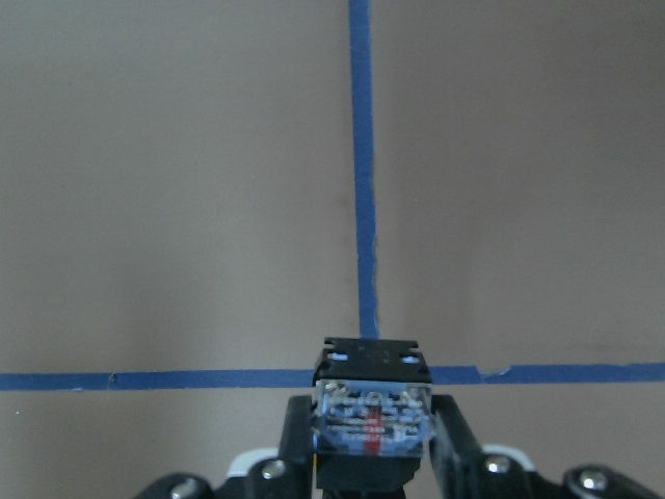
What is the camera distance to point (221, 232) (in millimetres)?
247

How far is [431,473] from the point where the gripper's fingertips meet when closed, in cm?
11.8

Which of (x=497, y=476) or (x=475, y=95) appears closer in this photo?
(x=497, y=476)

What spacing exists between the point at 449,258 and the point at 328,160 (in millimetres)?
77

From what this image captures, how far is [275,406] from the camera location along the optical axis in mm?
255

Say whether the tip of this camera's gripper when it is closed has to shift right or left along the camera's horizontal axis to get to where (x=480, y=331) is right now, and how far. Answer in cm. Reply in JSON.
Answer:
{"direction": "right", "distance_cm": 6.2}

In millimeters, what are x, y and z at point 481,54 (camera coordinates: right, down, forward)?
(70, -93, 228)

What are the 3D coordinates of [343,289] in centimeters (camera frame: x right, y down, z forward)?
(0.5, 1.9, 24.6)

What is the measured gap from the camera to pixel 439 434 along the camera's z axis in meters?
0.139

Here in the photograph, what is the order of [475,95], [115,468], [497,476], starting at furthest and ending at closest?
1. [115,468]
2. [475,95]
3. [497,476]

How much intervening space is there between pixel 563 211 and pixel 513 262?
34mm

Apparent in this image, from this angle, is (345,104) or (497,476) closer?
(497,476)

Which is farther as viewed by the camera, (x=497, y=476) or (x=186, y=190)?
(x=186, y=190)

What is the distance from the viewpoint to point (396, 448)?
0.145 metres

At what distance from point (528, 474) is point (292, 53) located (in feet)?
0.666

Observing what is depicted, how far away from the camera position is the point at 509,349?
0.798 ft

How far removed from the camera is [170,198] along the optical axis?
0.246m

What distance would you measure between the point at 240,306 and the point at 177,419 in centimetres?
7.2

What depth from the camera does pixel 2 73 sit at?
245 millimetres

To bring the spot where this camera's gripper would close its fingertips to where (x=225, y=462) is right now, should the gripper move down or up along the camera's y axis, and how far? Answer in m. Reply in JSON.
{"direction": "down", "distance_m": 0.056}

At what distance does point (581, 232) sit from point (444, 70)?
103 millimetres

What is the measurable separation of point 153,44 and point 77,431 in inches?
8.27

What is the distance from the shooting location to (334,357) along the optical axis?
15.9 centimetres

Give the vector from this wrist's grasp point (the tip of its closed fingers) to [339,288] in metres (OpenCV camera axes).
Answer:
(-0.009, -0.039, 0.085)

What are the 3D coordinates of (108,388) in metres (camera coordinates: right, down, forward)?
(-0.121, 0.074, 0.260)

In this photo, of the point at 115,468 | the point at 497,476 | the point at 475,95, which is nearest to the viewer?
the point at 497,476

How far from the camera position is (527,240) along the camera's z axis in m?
0.237
